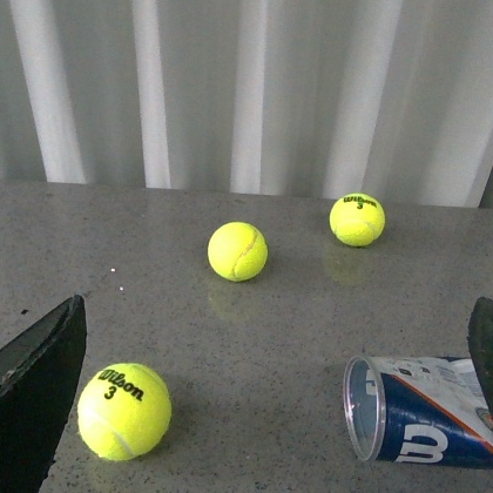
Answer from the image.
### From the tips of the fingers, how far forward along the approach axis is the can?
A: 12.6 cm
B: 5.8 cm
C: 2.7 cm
A

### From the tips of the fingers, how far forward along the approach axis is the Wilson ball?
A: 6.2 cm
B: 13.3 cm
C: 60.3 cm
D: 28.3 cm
B

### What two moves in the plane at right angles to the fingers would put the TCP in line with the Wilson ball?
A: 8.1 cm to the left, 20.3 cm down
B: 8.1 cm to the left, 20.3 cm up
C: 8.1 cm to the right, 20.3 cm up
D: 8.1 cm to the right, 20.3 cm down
A

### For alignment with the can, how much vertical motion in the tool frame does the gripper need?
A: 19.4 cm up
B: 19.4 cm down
B

